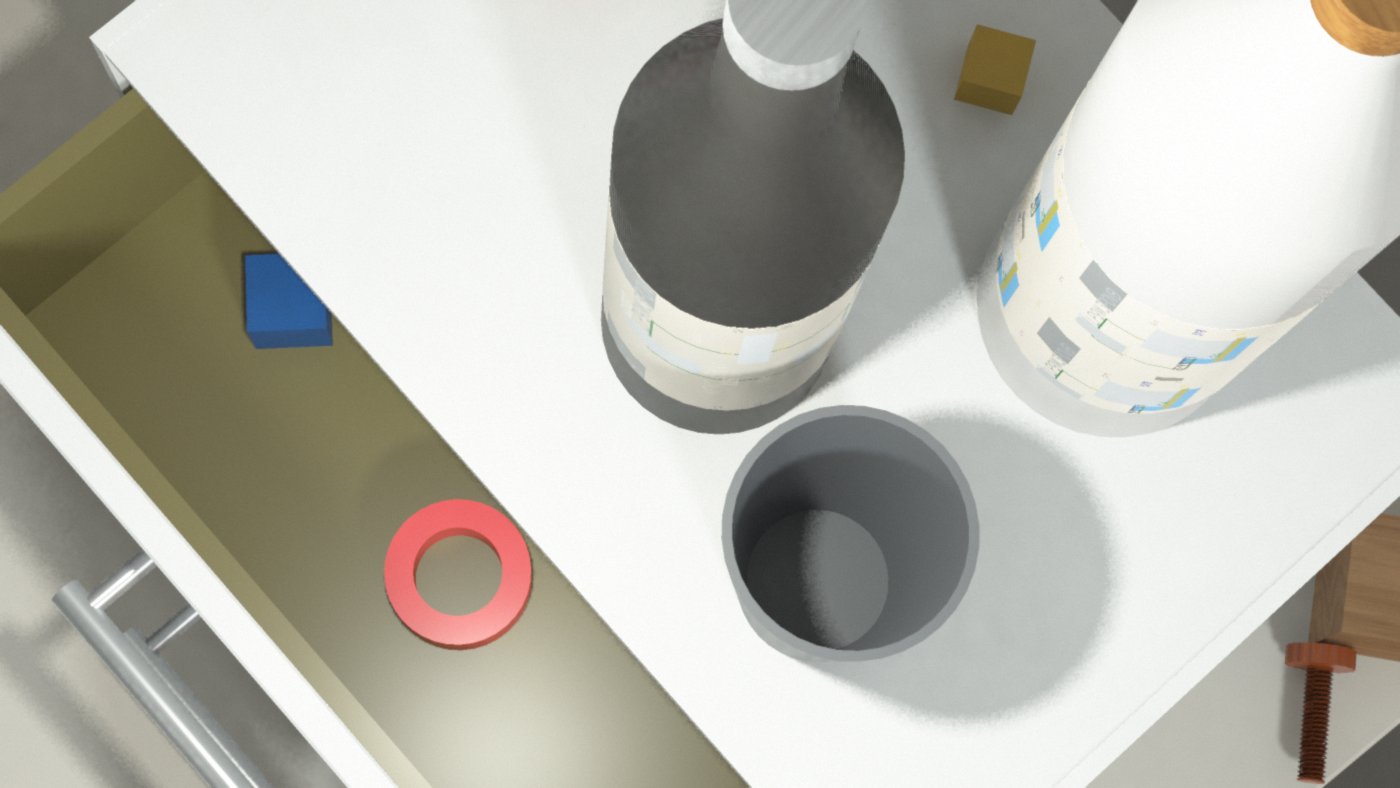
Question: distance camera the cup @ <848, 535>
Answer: Approximately 0.863 m.

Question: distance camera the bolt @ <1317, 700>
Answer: Approximately 1.116 m.

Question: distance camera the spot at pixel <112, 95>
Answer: Approximately 1.163 m.

